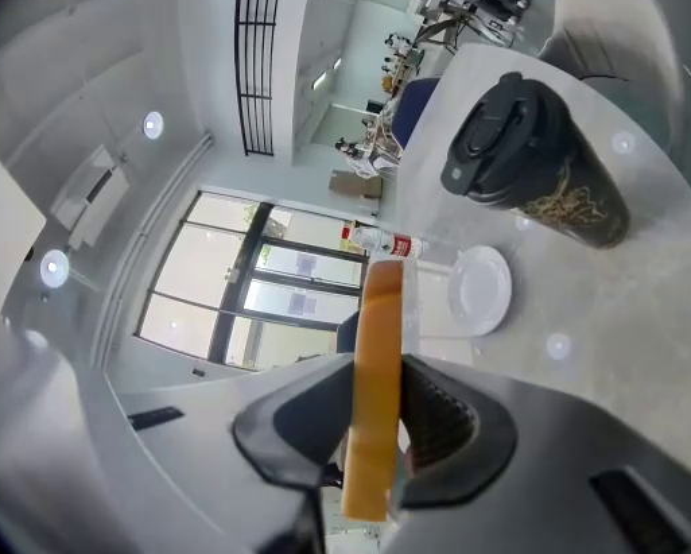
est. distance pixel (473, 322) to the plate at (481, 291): 2 inches
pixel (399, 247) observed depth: 20 inches
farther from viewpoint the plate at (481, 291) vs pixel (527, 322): the plate at (481, 291)
